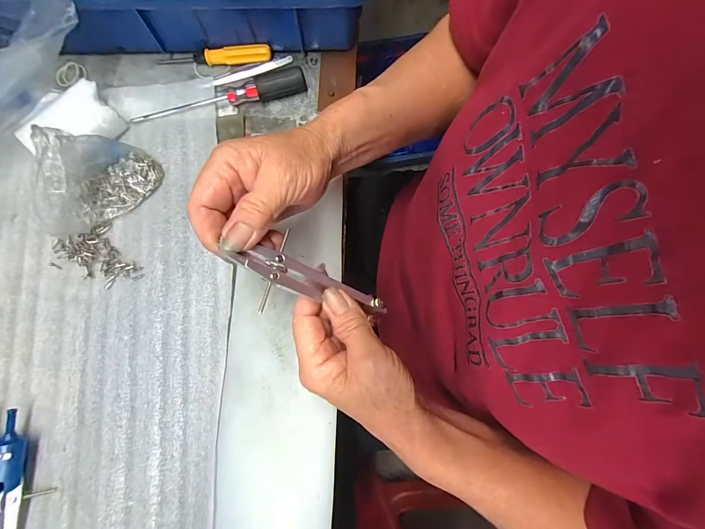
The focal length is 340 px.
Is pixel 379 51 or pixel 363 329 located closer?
pixel 363 329

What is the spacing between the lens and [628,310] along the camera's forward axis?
0.137m

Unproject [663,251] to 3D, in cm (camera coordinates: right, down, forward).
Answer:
(11.4, -0.5, 12.4)

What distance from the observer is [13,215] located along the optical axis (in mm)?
316

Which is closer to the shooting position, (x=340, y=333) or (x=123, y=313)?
(x=340, y=333)

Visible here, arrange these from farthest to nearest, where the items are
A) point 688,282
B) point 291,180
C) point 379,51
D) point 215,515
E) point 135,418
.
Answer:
point 379,51, point 135,418, point 215,515, point 291,180, point 688,282

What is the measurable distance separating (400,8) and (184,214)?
1.441 meters

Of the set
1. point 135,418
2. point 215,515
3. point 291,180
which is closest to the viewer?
point 291,180

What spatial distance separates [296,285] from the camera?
0.692ft

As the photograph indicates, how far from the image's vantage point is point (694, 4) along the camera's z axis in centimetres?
10.8

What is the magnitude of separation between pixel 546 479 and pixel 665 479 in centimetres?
8.3

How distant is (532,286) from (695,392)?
6.6 centimetres

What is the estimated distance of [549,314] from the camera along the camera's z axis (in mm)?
167

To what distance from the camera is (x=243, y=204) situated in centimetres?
19.4

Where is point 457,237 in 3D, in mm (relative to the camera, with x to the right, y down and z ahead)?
(69, -18, 220)

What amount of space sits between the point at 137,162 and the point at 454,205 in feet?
0.955

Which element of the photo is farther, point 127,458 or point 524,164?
point 127,458

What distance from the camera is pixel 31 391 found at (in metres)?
0.278

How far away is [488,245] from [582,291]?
0.176 feet

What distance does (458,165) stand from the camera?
0.213 metres

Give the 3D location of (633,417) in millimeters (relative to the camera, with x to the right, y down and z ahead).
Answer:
(120, 65, 144)

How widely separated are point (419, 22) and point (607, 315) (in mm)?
1618

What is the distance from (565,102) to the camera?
0.491 ft
